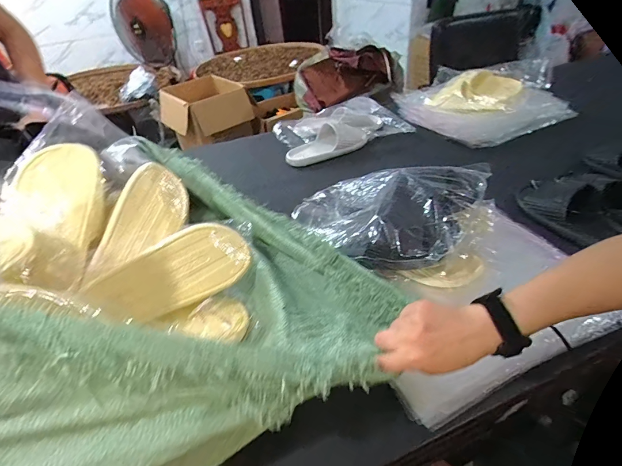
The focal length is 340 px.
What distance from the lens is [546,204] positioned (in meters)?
0.697

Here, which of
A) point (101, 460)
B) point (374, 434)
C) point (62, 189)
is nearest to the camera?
point (101, 460)

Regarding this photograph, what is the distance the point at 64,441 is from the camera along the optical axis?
29.4 cm

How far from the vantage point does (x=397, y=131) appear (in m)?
1.060

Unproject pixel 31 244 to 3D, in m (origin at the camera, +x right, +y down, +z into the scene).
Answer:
(-0.346, 0.015, 0.427)

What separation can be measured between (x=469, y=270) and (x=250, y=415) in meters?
0.417

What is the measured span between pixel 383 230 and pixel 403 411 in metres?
0.251

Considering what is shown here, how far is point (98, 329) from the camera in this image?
27.9 cm

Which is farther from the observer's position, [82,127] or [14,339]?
[82,127]

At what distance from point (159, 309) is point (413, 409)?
0.368 metres

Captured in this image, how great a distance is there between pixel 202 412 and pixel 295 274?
0.307 metres

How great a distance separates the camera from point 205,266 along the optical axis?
0.534 metres

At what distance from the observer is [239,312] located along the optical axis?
0.552 metres

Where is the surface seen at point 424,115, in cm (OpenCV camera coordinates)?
(36.4, -37.7, 110.1)

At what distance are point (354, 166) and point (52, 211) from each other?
73.4 centimetres

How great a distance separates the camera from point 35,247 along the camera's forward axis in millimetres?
430

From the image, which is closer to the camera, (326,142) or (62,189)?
(62,189)

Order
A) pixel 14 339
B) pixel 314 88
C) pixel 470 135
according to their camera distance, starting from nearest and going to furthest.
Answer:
pixel 14 339, pixel 470 135, pixel 314 88

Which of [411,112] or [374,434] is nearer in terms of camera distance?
[374,434]

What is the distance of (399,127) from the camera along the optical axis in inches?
42.87

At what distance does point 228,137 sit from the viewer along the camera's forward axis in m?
2.414

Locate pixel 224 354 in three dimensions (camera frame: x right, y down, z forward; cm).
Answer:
(-7.5, 10.6, 29.9)

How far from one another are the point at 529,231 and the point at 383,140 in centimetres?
51.9
